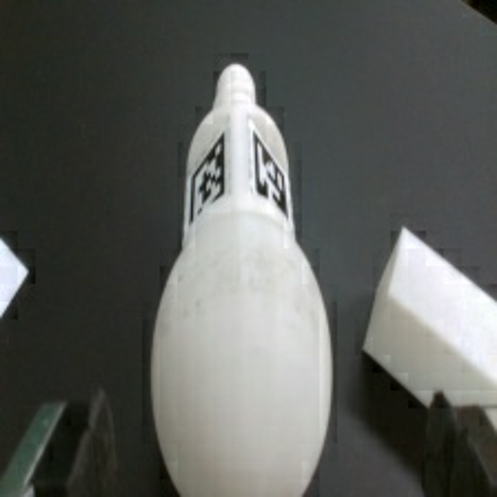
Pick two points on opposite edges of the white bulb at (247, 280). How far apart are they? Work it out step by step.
Physical span: about 4.7 cm
Opposite edges: (167, 280), (316, 280)
Span in pixels = 316 - 167 = 149 px
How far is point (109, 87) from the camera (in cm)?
20.1
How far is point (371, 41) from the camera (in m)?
0.23
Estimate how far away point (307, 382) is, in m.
0.10
